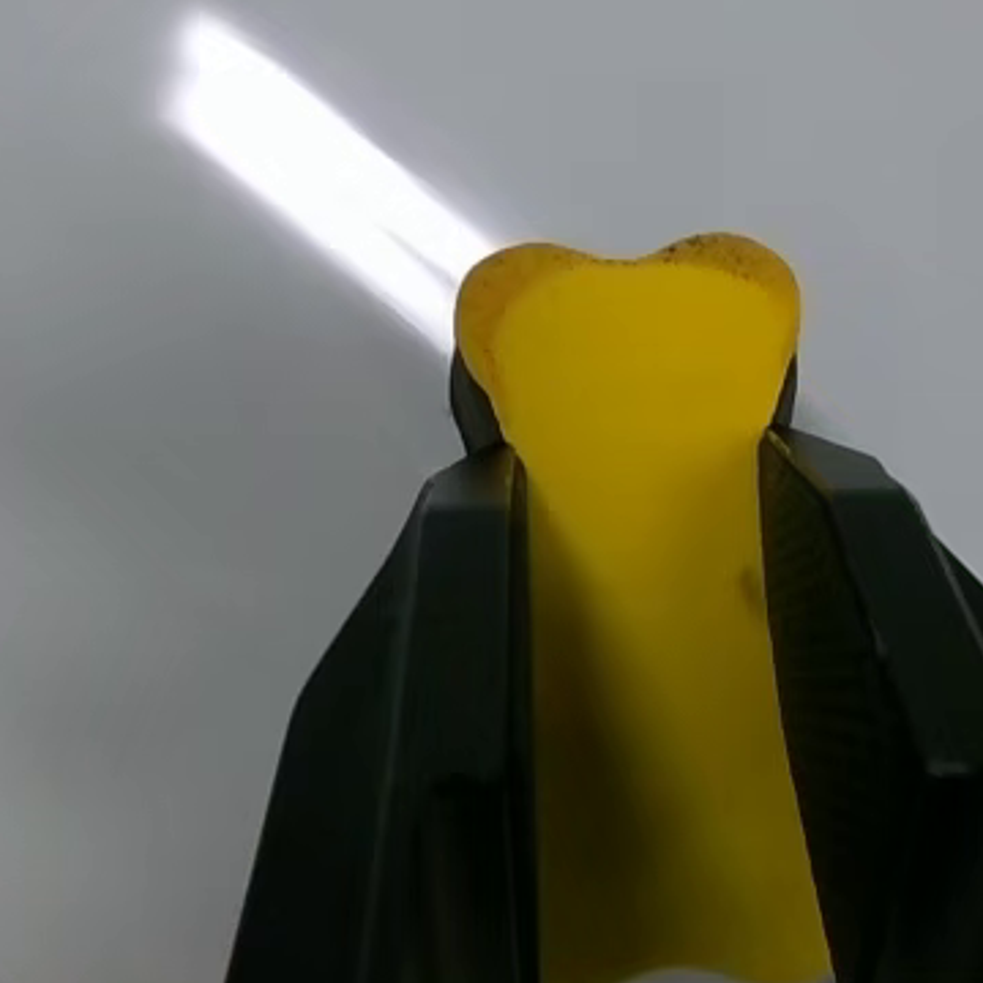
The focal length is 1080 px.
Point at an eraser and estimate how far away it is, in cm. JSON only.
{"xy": [637, 547], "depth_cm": 9.6}
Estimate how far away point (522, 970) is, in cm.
6.9
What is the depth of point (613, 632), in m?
0.094
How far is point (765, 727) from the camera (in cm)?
9.3
